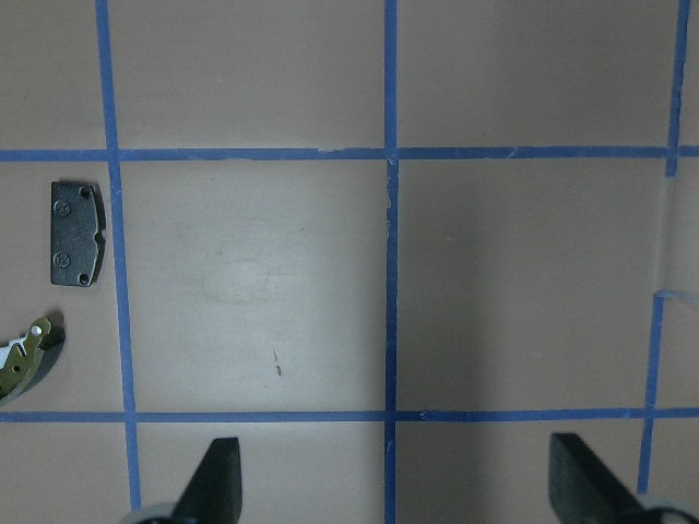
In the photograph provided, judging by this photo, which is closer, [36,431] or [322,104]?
[322,104]

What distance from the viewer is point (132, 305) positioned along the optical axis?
17.88 inches

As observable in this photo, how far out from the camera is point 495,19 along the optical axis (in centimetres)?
41.9

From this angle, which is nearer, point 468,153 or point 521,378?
point 468,153

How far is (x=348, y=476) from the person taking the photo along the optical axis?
47.9 centimetres

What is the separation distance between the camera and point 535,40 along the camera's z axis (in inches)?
16.60

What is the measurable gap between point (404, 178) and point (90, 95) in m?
0.28

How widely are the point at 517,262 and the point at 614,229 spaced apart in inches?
3.51

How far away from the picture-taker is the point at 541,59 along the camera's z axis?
42.4 centimetres

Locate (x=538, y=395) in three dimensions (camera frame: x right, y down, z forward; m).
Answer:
(0.172, 0.122, 0.468)

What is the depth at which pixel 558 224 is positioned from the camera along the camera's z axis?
44.4 centimetres

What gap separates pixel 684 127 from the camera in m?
0.43

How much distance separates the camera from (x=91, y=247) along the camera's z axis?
43.7 cm

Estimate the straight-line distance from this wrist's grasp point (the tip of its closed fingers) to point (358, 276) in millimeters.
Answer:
294

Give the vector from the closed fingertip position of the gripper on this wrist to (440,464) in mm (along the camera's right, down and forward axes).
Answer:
(71, 132, 317)

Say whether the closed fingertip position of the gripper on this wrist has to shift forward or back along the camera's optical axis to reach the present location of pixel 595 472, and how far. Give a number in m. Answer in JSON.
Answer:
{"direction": "back", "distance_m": 0.040}

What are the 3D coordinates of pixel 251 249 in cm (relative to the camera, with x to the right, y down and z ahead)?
(-8.9, -1.3, 44.7)

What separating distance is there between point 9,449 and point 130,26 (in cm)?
40.1

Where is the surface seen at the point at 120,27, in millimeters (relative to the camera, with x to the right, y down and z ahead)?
(-192, -196, 419)

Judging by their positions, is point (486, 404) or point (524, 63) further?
point (486, 404)

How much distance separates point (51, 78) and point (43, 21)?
46mm

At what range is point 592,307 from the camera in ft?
1.50

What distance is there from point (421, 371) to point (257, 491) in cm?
19.4

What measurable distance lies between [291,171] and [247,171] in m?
0.04

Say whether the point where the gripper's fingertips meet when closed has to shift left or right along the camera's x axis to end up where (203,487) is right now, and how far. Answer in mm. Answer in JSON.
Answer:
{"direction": "left", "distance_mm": 47}
